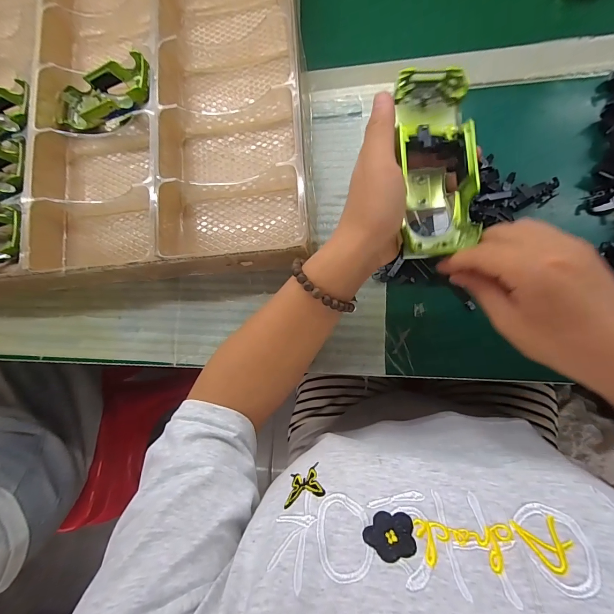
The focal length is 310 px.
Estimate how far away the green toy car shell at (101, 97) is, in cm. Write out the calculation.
Edge pixels: (58, 124), (149, 71)
True size ~ 12.4 cm
Apparent size = sqrt((149 - 58)**2 + (124 - 71)**2) = 105 px
Depth = focal length * true size / apparent size = 310 * 12.4 / 105 = 36.6 cm
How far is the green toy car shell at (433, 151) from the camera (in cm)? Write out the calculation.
Edge pixels: (432, 70), (441, 256)
True size ~ 14.1 cm
Apparent size = sqrt((441 - 432)**2 + (256 - 70)**2) = 186 px
Depth = focal length * true size / apparent size = 310 * 14.1 / 186 = 23.5 cm
